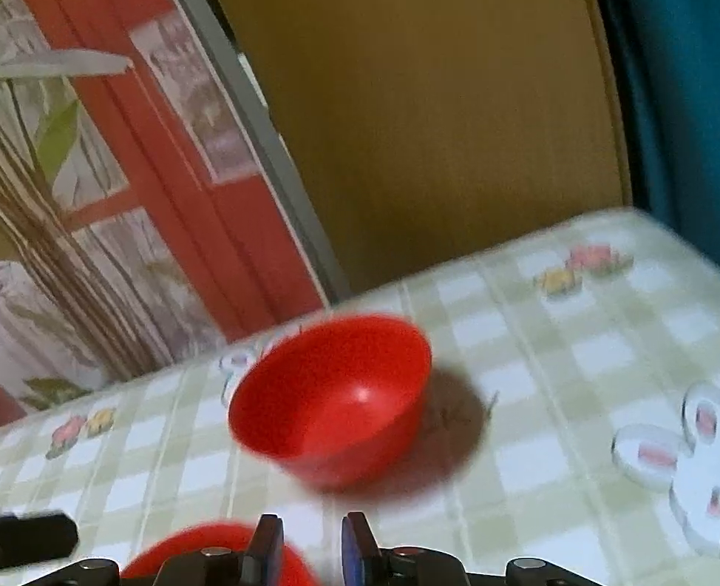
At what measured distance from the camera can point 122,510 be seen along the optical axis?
338 mm

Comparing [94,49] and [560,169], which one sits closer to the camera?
[94,49]

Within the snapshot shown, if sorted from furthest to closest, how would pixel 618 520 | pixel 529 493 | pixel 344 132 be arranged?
pixel 344 132, pixel 529 493, pixel 618 520

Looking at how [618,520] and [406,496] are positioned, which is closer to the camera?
[618,520]

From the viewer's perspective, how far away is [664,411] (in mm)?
258

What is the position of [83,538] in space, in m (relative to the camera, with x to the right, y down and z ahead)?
(-0.191, 0.164, 0.324)

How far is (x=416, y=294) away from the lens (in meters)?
0.446

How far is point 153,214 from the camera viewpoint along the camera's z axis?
45.8cm

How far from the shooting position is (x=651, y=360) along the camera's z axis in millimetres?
292

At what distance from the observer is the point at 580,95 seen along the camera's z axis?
17.21 inches

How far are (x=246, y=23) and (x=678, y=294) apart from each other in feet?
1.371

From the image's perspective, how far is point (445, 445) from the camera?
295 mm

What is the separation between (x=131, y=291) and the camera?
49.7 cm

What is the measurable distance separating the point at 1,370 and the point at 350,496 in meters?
0.468

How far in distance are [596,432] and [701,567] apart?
9.5 cm

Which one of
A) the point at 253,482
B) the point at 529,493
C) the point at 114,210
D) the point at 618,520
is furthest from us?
the point at 114,210

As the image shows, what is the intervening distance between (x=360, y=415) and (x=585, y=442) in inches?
5.41

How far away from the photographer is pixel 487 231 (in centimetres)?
52.9

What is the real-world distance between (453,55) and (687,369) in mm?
313

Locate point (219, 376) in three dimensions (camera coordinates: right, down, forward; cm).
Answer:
(-11.4, 6.7, 44.2)

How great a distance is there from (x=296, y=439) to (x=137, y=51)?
31.9 centimetres

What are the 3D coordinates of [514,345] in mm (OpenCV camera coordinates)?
(99, 31, 347)

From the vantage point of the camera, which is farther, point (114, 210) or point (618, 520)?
point (114, 210)
